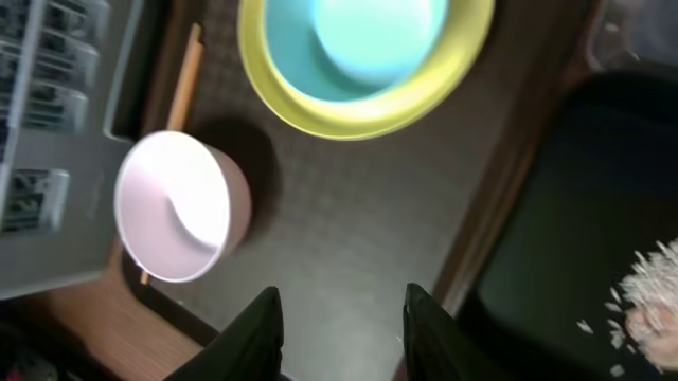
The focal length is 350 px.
Ignoring sideways offset, the yellow plate near 366,118 is ahead of the fingertips along the tool axis by 17.5 cm.
The sideways correction needed to align the end effector with the yellow plate near 366,118 is 2.0 cm to the right.
